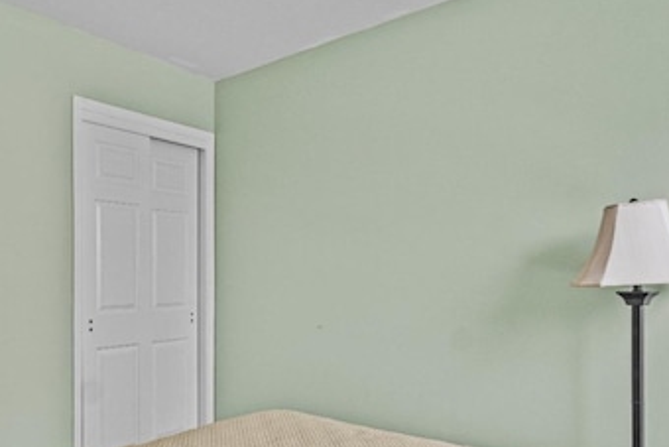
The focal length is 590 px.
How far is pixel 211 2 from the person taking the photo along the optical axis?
2672mm

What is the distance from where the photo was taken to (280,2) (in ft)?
8.98

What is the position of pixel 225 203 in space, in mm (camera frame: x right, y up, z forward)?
(-675, 118, 3549)

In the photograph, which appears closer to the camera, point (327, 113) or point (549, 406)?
point (549, 406)

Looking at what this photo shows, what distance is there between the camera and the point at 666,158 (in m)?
2.34

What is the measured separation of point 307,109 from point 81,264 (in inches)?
57.0

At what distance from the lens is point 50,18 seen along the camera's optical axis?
2689 mm

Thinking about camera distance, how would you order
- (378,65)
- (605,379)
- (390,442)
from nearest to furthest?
1. (390,442)
2. (605,379)
3. (378,65)

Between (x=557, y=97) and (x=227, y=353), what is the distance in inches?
85.0

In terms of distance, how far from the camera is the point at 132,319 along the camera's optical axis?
3057 mm

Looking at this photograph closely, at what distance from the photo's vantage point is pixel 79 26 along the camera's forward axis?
2.80 m

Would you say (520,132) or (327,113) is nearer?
(520,132)

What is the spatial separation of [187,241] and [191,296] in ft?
1.11

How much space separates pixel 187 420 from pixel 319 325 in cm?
108

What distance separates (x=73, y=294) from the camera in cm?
269

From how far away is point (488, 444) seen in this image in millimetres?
2581

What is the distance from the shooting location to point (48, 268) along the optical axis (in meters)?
2.58

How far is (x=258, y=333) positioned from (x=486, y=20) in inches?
75.3

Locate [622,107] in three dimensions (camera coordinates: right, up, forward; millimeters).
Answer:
(1009, 404, 2429)

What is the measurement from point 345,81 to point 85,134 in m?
1.34

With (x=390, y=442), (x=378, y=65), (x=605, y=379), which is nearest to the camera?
(x=390, y=442)

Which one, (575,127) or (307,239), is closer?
(575,127)

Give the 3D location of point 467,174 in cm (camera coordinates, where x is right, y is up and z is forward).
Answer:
(55, 20, 274)
